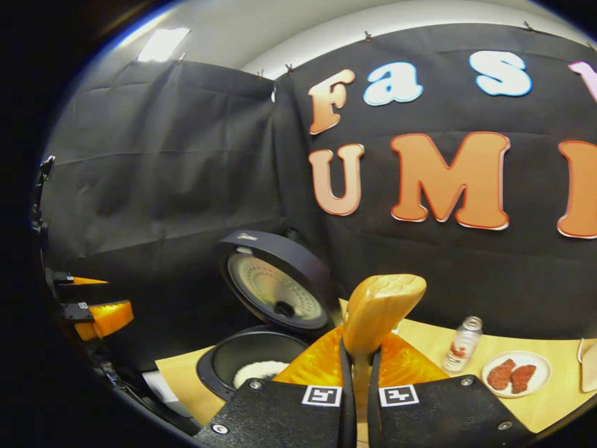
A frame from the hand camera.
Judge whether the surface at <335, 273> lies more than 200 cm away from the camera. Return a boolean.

false

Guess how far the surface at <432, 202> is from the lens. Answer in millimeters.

Depth: 575 mm.

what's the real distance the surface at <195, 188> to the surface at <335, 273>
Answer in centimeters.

Approximately 81.3 cm.

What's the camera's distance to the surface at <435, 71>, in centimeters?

46.6 cm or so.

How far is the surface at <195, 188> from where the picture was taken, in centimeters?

Depth: 99.3 cm.

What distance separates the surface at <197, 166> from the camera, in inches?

About 39.6 in.

